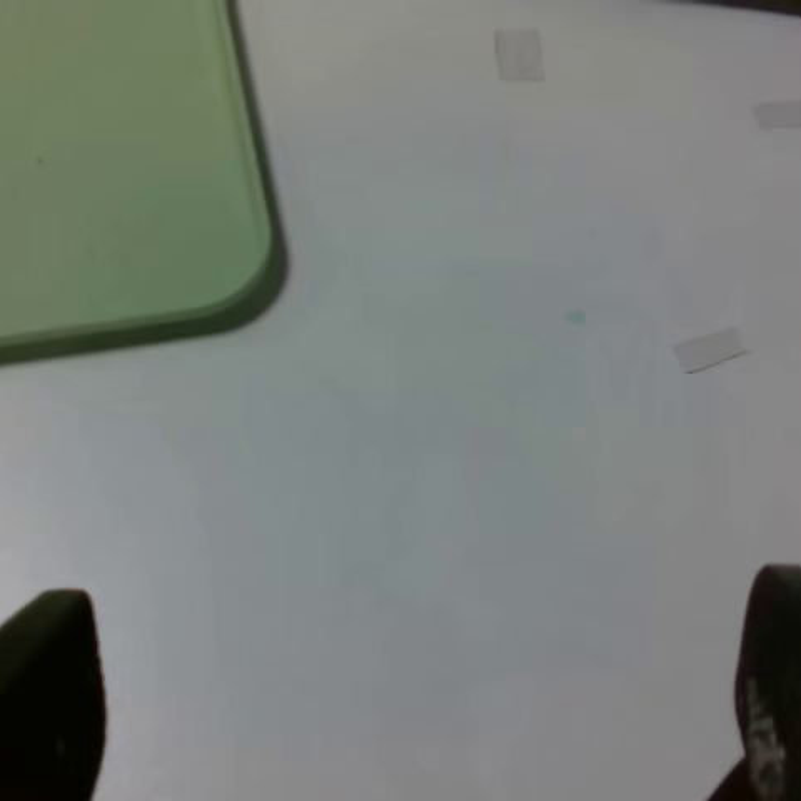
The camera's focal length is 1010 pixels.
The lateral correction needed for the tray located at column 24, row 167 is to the left.
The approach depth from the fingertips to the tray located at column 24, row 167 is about 0.24 m.
